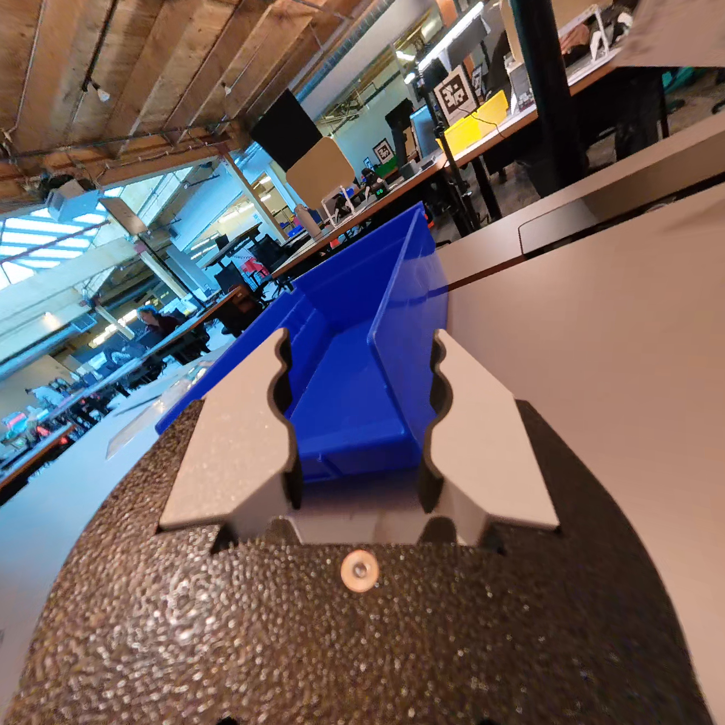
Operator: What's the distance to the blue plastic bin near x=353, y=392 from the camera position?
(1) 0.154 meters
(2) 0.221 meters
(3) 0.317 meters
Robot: (3)
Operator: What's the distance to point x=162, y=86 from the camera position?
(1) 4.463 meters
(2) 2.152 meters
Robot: (1)
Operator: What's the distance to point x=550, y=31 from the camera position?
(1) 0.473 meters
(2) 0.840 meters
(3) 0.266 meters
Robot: (1)
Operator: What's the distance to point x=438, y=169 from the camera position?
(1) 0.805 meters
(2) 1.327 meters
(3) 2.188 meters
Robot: (2)
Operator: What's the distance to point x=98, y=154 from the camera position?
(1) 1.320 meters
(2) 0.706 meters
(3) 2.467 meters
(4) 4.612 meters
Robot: (4)
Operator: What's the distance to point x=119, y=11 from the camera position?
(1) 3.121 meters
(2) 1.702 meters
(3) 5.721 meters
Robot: (1)
